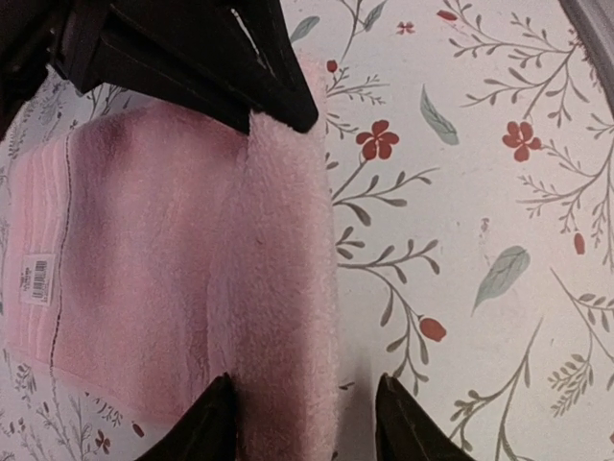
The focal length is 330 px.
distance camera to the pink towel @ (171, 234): 0.138 meters
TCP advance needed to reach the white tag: 0.075 meters
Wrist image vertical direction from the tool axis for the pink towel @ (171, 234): Up
